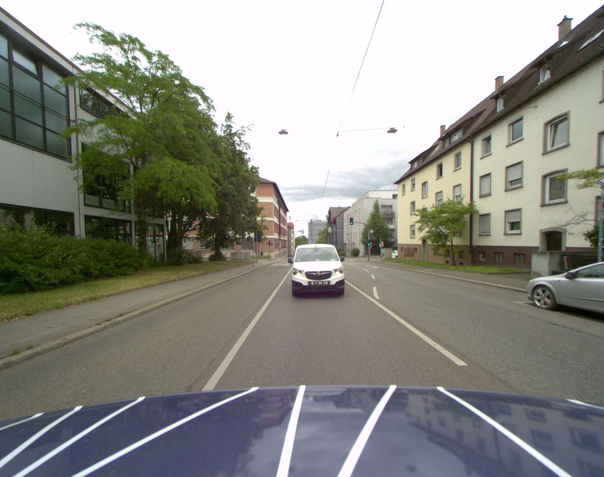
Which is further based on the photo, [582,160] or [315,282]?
[582,160]

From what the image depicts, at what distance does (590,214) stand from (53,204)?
26.1 meters

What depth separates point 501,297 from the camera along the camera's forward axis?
385 inches

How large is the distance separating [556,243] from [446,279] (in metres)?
5.89

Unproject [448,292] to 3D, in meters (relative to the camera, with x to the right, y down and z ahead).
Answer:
(5.85, 2.19, 10.58)

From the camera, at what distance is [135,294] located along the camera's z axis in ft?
32.5

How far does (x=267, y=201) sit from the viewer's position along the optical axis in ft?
184

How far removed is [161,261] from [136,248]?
38.6 ft

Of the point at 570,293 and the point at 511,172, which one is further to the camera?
the point at 511,172

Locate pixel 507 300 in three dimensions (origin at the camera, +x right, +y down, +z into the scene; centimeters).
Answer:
(712, 216, 915)

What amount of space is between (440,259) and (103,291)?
88.9 feet

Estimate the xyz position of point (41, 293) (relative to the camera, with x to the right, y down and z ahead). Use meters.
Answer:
(-9.17, 1.94, 9.38)

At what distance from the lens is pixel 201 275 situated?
16805 millimetres

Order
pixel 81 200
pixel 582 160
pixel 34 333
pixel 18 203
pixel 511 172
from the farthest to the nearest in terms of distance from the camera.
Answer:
1. pixel 511 172
2. pixel 81 200
3. pixel 582 160
4. pixel 18 203
5. pixel 34 333

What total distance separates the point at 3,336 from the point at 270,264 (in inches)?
1092

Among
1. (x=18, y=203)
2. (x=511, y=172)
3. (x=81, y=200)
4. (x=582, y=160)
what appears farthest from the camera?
(x=511, y=172)

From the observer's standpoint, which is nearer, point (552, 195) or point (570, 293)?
point (570, 293)

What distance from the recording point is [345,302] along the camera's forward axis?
28.1ft

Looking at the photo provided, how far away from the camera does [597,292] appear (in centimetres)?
571

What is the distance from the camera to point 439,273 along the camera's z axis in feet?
60.5

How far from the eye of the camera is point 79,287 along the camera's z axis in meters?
10.7

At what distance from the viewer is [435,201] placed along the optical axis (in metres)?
27.9

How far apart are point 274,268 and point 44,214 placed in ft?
53.3
